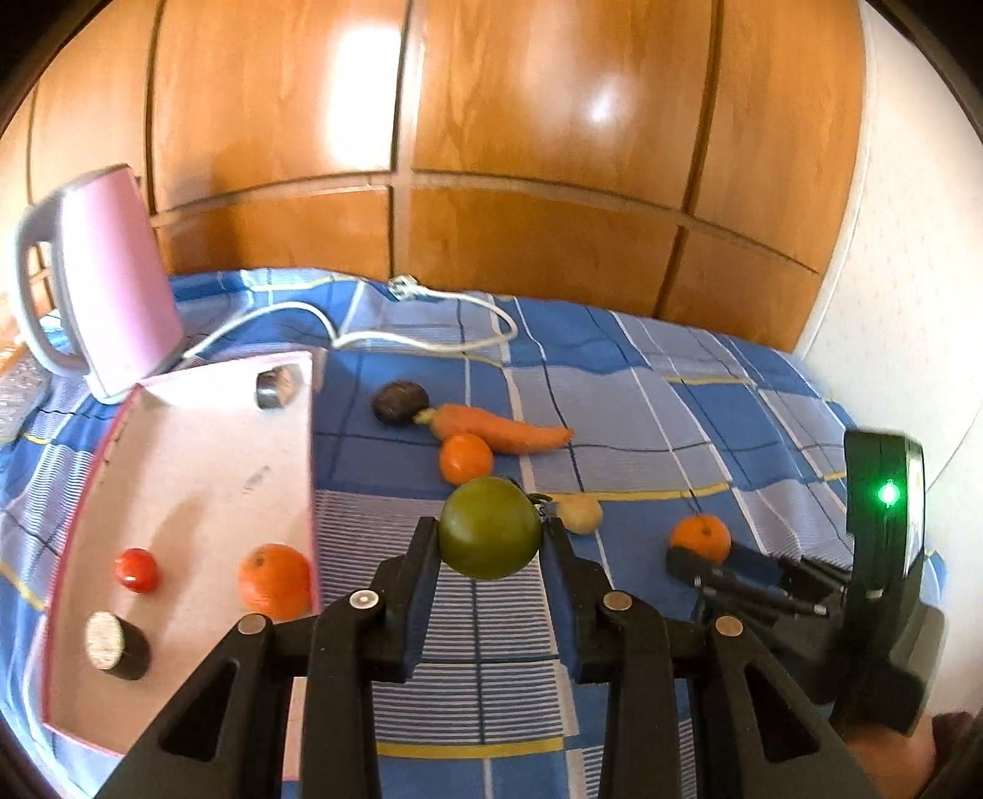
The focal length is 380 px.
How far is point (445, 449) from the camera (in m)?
0.241
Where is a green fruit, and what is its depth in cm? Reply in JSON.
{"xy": [489, 531], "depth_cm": 10.8}
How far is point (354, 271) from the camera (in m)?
0.442
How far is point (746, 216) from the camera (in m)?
0.407
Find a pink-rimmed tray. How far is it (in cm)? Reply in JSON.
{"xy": [196, 476], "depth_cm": 20.9}
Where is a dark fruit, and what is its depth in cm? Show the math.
Position in the image: (397, 401)
Opposite edges: (380, 421), (418, 385)
Size in pixels = √((418 - 380)² + (421 - 385)²) = 52 px
Real size ≈ 4.0 cm
Depth = focal length × real size / size in pixels = 380 × 4.0 / 52 = 29.2 cm
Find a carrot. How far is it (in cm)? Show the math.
Position in the image: (510, 436)
Opposite edges: (416, 414), (563, 446)
Size in pixels = √((563 - 416)² + (446 - 414)²) = 150 px
Real size ≈ 10.9 cm
Depth = focal length × real size / size in pixels = 380 × 10.9 / 150 = 27.6 cm
